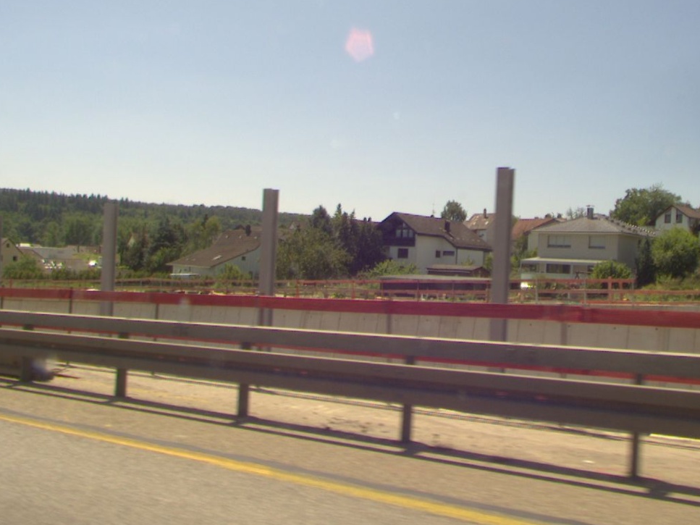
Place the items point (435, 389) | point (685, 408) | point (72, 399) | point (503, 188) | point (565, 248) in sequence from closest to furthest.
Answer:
1. point (72, 399)
2. point (503, 188)
3. point (685, 408)
4. point (435, 389)
5. point (565, 248)

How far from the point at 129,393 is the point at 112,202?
917 centimetres

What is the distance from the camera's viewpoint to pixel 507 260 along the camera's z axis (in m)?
11.1

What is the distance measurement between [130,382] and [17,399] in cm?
146

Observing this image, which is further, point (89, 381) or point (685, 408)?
point (685, 408)

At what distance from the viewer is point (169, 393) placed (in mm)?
8754

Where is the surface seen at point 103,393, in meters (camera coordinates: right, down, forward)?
(-2.92, 1.50, 8.77)

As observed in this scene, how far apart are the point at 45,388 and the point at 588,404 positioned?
26.3 metres

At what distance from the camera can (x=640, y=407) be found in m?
29.4

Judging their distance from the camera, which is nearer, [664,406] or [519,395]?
[664,406]

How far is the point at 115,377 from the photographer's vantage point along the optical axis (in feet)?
33.0

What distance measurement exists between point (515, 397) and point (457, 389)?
304 centimetres

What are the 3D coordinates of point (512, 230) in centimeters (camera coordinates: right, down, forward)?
(260, -49, 1115)

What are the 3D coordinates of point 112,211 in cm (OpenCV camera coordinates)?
(-549, -113, 1706)

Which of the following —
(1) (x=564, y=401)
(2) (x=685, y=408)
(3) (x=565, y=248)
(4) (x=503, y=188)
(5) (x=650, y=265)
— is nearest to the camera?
(4) (x=503, y=188)

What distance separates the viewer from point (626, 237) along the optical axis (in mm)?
74667

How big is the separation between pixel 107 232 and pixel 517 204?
10.2 metres

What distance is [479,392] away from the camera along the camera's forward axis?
1333 inches

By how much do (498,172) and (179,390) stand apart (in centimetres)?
564

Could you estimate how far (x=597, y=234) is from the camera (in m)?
74.9

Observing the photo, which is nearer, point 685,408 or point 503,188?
point 503,188

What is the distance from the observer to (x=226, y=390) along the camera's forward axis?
29.4 ft

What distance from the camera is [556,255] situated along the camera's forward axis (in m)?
78.2
